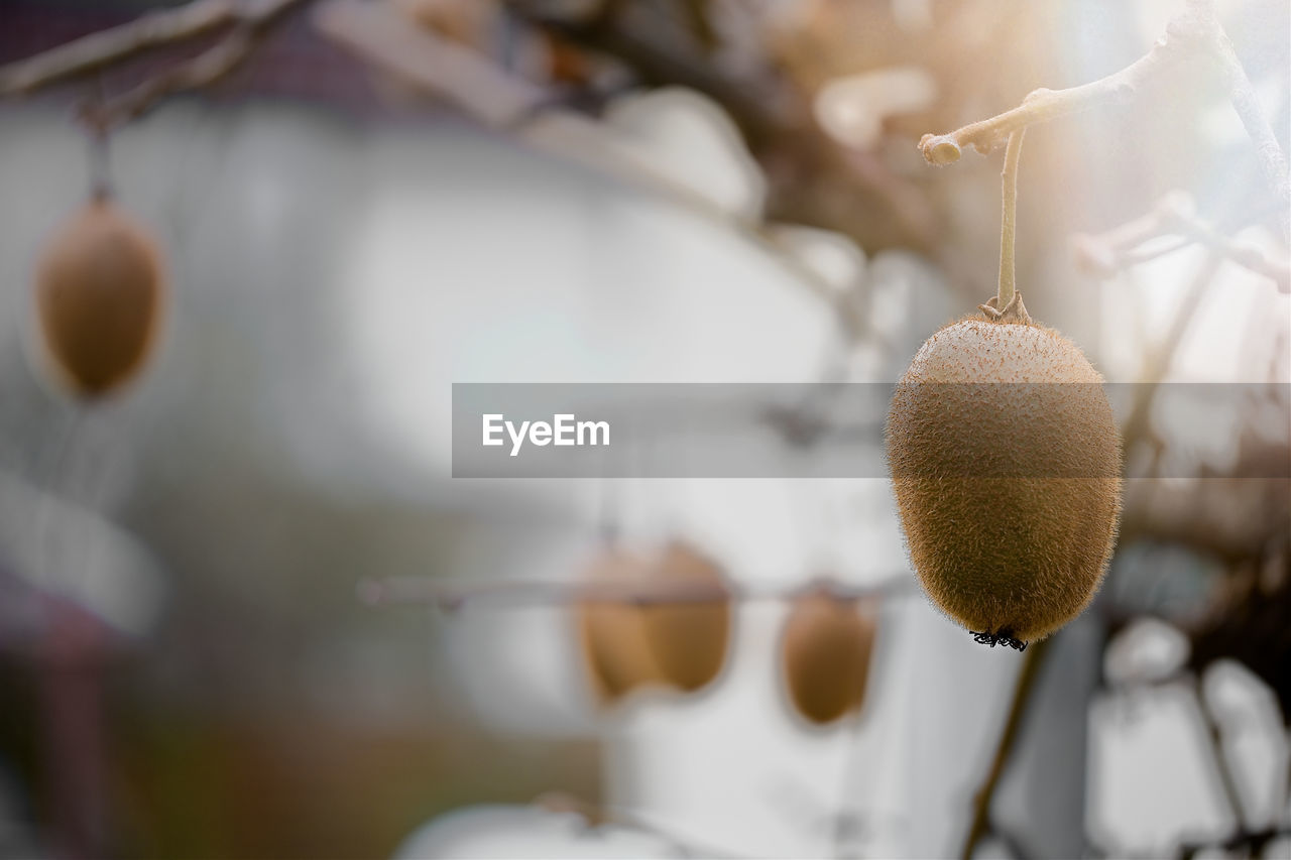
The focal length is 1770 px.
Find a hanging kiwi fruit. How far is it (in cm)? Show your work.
Position in the image: (1006, 465)
Edge pixels: (1010, 139), (1018, 647)
Span in the image = √((1018 − 1010)² + (647 − 139)²) = 508 px
Real span ≈ 11.1 cm
Distance from the camera = focal length × real span / span in the image = 1770 × 11.1 / 508 = 38.7 cm
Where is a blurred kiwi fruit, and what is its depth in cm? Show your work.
Position in the image: (688, 617)
Edge pixels: (685, 542), (692, 691)
Span in the image = √((692 − 685)² + (691 − 542)²) = 149 px
Real span ≈ 5.9 cm
Distance from the camera = focal length × real span / span in the image = 1770 × 5.9 / 149 = 70.1 cm
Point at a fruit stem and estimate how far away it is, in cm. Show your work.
Position in the image: (1009, 220)
Edge pixels: (1002, 309), (1014, 132)
Span in the image = √((1014 − 1002)² + (309 − 132)²) = 177 px
Real span ≈ 3.6 cm
Distance from the camera = focal length × real span / span in the image = 1770 × 3.6 / 177 = 36.0 cm
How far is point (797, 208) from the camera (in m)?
0.625
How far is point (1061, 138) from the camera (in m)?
0.543
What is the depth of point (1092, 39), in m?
0.524
